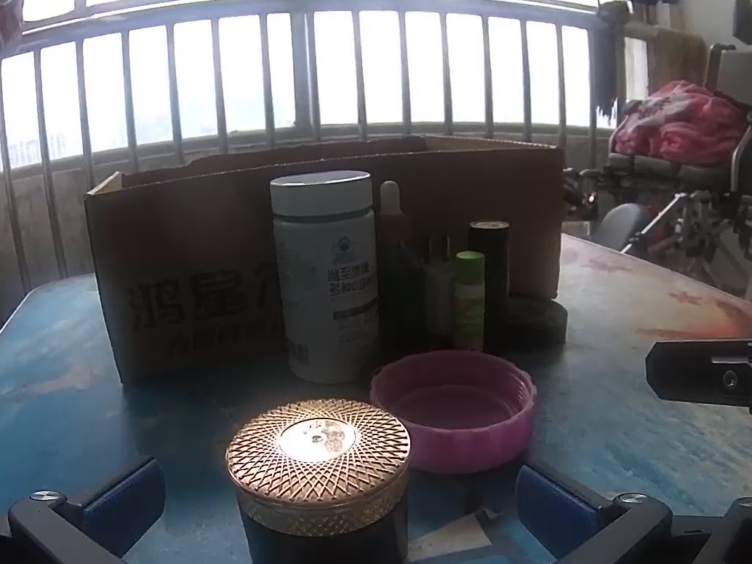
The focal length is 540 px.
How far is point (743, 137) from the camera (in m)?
0.92
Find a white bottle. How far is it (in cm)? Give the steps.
Position in the image: (326, 275)
Edges: (278, 282), (376, 274)
Apparent size = √((376 - 278)² + (282 - 274)²) = 98 px
Physical size ≈ 5.1 cm
Depth = focal length · physical size / apparent size = 540 · 5.1 / 98 = 28.1 cm
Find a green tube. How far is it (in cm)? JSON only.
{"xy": [470, 299], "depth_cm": 28.9}
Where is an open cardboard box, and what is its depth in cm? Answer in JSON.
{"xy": [209, 264], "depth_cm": 30.4}
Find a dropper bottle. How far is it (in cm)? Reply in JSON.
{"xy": [398, 264], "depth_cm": 30.4}
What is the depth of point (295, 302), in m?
0.28
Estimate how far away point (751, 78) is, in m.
1.10
